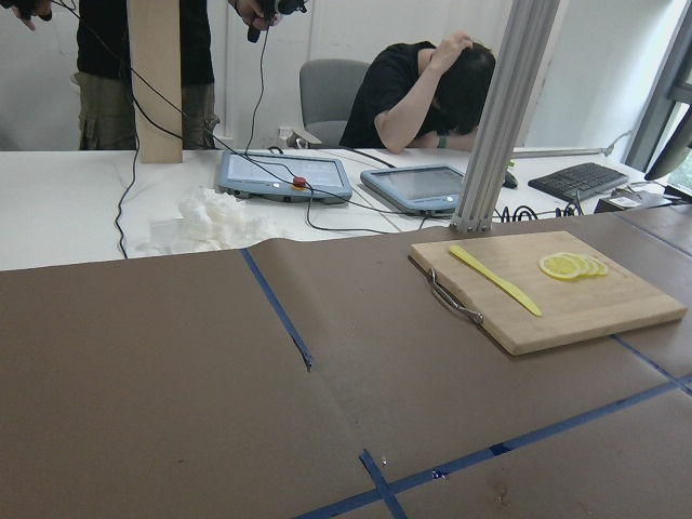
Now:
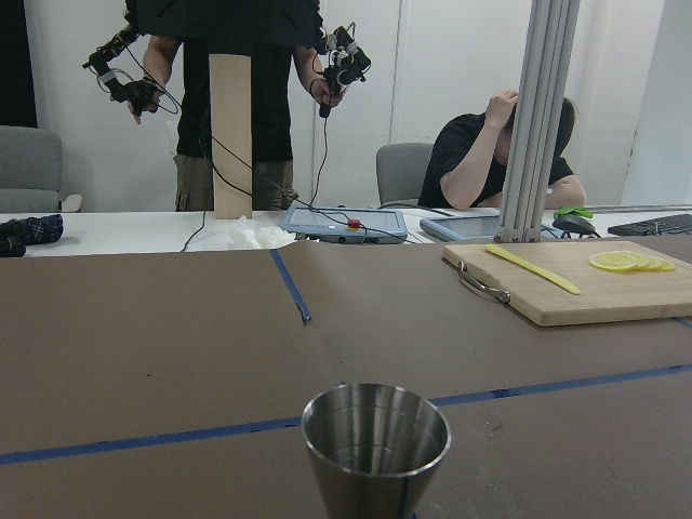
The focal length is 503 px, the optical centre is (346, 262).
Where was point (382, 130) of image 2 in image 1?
[301, 35]
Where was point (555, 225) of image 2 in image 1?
hidden
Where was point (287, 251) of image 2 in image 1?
[259, 253]
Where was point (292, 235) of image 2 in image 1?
[239, 199]
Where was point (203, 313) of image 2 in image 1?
[203, 358]
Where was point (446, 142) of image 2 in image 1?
[380, 76]
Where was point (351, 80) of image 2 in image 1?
[292, 10]
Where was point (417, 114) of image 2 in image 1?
[340, 20]
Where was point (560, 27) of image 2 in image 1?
[540, 31]
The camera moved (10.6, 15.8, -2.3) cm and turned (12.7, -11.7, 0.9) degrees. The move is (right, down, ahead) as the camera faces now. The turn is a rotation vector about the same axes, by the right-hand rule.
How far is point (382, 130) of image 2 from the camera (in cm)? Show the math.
Match in image 1: (301, 35)
Lens distortion: small
Corrected for the turn = (301, 35) rotated by (-12.7, 11.7, -0.9) degrees = (402, 159)
Disparity in y = 159 - 130 = 29 px
Pixels from centre = 159 - 262 = -103 px
Depth = (focal length · move down - pixels from centre · move ahead) / disparity = (503 · 15.8 - (-103) · (-2.3)) / 29 = (7947.4 - 236.9) / 29 = 7710.5 / 29 = 265.9 cm
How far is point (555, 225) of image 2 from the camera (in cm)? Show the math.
Match in image 1: hidden, so can't triangulate
Depth ≈ 136.1 cm
